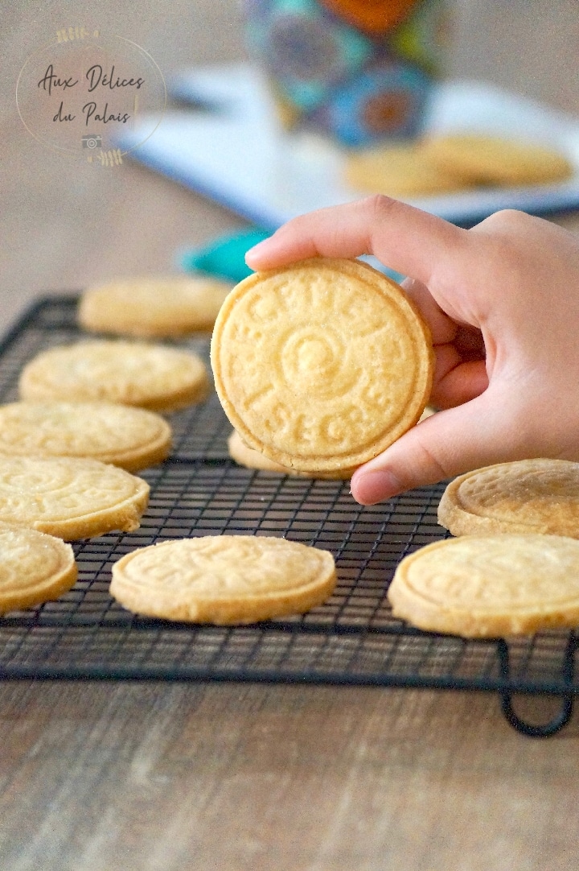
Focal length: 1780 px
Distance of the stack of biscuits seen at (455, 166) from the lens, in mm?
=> The depth is 986 mm.
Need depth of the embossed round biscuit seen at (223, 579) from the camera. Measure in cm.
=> The embossed round biscuit seen at (223, 579) sits about 53.0 cm away.
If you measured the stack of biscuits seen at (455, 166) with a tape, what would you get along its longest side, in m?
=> 0.124 m end to end.
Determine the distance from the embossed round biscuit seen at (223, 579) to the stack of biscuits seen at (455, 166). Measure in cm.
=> The distance is about 50.8 cm.
